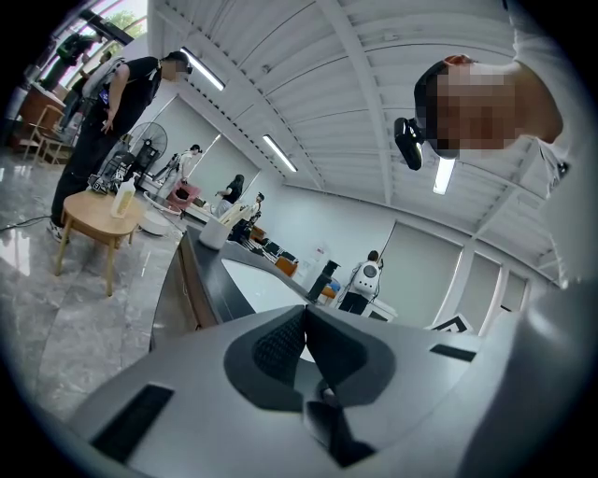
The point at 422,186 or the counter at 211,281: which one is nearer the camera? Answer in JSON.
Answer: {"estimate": "counter at 211,281"}
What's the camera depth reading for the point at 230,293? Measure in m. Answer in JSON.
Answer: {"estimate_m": 0.26}
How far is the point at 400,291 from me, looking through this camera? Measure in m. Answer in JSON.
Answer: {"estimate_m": 2.36}
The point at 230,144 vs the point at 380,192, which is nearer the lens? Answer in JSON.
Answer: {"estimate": "point at 380,192"}
